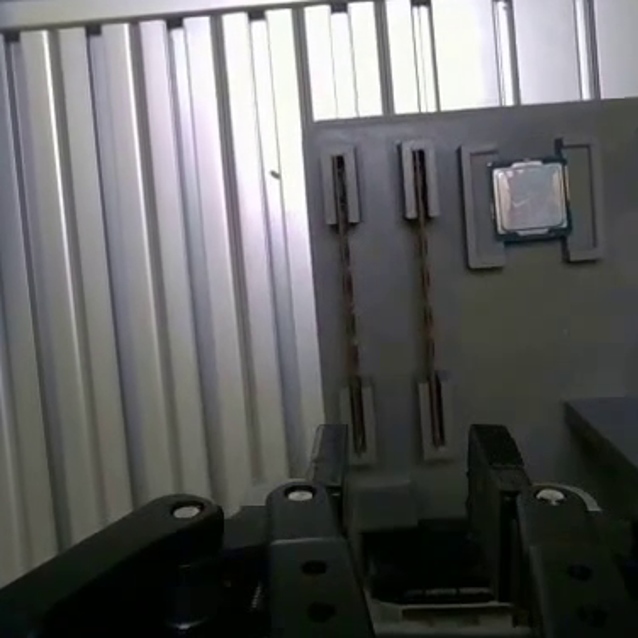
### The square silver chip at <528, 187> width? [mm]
34 millimetres

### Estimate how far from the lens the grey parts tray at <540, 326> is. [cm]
32.2 centimetres

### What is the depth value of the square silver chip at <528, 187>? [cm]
30.8 centimetres

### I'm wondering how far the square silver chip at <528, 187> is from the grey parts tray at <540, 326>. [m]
0.068 metres

